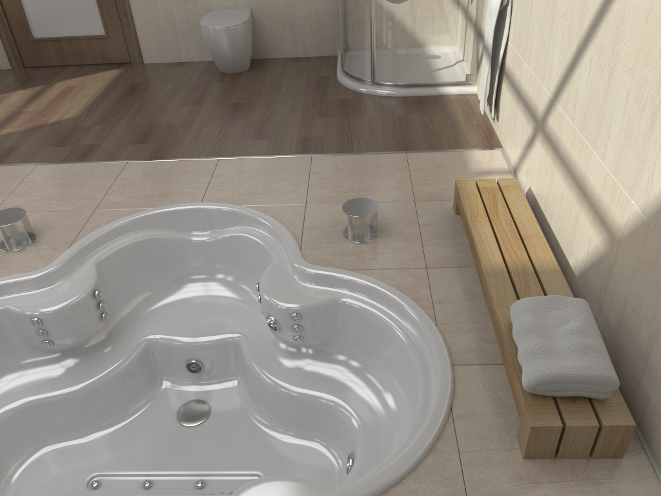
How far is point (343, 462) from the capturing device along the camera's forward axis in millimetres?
2243

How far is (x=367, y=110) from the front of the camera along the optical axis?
352 cm

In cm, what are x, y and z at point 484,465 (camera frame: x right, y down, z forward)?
(41, 58, 151)

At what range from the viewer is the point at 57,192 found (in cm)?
286

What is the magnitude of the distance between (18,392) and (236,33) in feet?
8.68

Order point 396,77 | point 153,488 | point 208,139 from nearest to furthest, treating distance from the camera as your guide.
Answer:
point 153,488, point 208,139, point 396,77

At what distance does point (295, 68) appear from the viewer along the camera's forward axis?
422 centimetres

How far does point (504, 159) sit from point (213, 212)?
4.85 ft

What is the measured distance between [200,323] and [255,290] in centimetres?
29

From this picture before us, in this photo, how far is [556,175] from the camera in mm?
2213

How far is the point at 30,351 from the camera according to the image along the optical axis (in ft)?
7.80

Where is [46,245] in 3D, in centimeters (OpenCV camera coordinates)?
(-123, -1, 247)

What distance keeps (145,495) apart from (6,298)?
95cm

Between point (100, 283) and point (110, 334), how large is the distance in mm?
267

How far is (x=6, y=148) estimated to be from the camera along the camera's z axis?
332 centimetres

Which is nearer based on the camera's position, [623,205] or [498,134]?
[623,205]

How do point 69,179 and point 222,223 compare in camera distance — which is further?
point 69,179

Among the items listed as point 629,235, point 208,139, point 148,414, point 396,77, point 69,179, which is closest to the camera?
point 629,235

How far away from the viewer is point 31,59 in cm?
452

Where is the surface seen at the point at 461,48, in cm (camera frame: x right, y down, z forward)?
(80, -122, 351)

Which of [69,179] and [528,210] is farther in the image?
[69,179]

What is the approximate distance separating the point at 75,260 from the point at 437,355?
155cm

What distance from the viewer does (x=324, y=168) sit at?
115 inches
